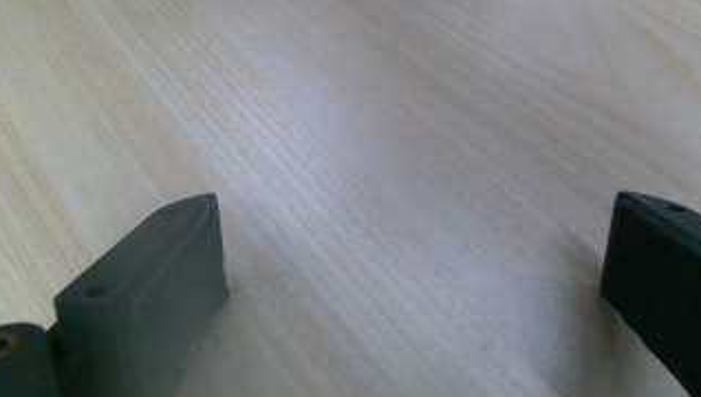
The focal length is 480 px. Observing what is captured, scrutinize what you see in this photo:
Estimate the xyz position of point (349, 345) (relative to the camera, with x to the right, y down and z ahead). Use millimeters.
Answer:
(0, 30, 97)

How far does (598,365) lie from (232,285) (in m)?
0.077

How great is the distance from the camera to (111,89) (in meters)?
0.130

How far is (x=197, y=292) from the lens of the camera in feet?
0.259

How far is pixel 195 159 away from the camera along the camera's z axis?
0.390ft

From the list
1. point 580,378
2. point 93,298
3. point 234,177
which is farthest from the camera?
point 234,177

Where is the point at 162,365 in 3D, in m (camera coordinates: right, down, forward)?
(-0.026, 0.023, 0.068)

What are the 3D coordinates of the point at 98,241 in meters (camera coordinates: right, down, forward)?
(-0.057, 0.010, 0.110)

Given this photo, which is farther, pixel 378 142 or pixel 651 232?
pixel 378 142

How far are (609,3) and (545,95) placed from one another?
44 millimetres

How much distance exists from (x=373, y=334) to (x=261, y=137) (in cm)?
5.6

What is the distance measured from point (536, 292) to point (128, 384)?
3.07 inches

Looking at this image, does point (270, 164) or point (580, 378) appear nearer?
point (580, 378)

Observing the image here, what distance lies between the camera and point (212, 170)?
4.61 inches

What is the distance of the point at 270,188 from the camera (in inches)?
4.50

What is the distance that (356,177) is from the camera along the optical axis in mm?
115

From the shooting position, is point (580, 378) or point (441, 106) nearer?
point (580, 378)

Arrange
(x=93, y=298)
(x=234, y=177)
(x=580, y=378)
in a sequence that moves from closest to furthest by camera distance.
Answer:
(x=93, y=298) < (x=580, y=378) < (x=234, y=177)

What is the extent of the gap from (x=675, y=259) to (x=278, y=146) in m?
0.086

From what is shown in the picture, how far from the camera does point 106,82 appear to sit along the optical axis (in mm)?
132

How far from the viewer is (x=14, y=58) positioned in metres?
0.137

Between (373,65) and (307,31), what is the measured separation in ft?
0.075

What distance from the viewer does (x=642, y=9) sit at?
0.137 meters
